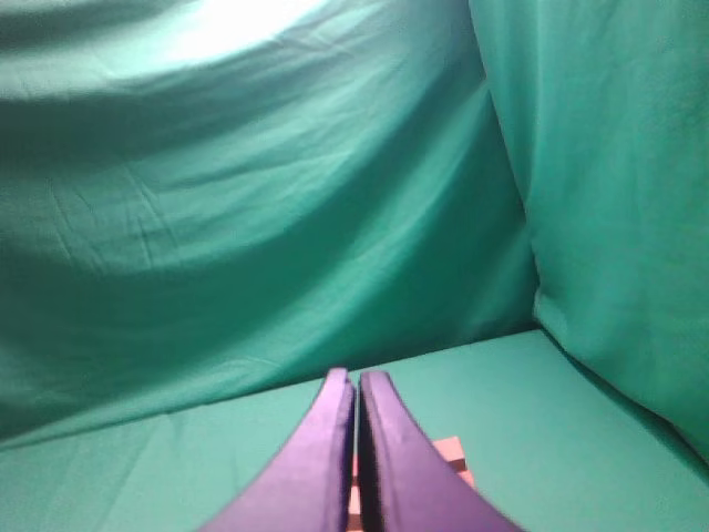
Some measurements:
Looking through the camera, the backdrop at (245, 222) is about 0.673 m away.
The camera depth at the point at (658, 415) is 0.462 m.
The estimated distance from the point at (571, 222) to the backdrop at (245, 222) is 0.375 m.
The camera depth at the point at (349, 116) is 0.649 m.
